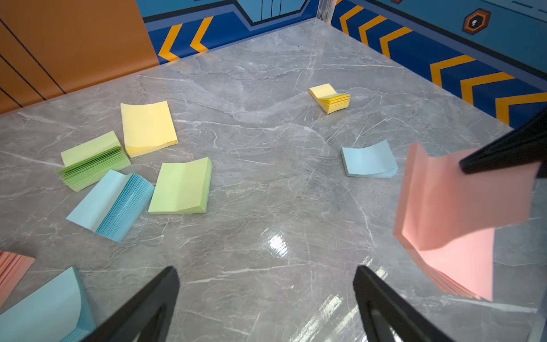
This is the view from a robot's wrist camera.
Against the green page near (181, 193), is the blue page near (371, 162) positioned right or left in this shot?
Right.
Suppose the gripper extends 41 centimeters forward. Do the fingertips end up beyond the point level with the green page near (181, 193)? Return a boolean.
True
